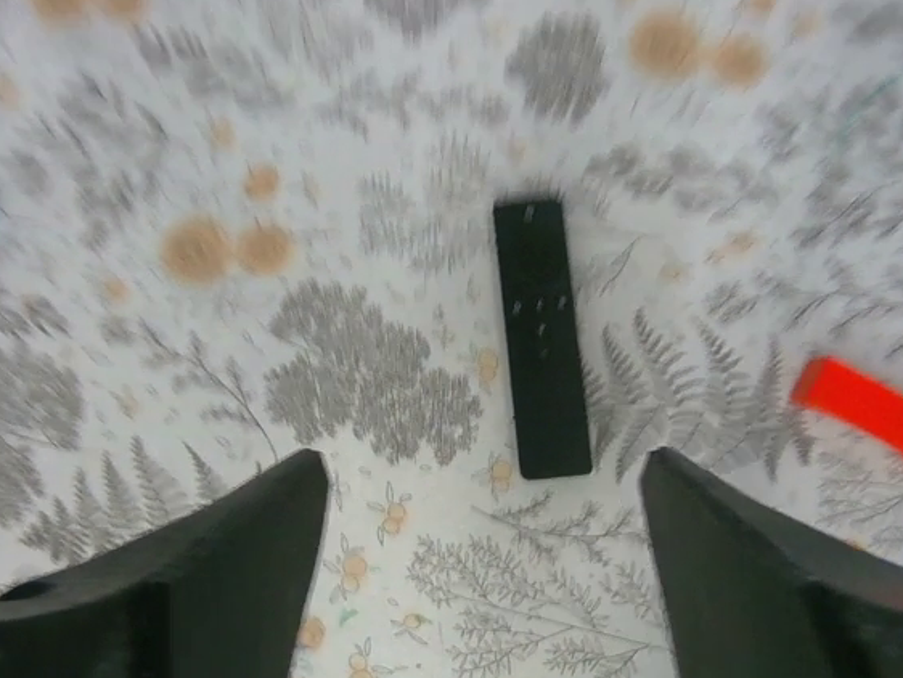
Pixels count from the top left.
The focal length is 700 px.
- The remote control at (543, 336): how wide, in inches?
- 1.5 in
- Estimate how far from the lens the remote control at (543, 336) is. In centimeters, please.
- 36.3 cm
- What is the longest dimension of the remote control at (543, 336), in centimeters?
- 14.9 cm
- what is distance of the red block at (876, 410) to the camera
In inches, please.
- 13.3 in
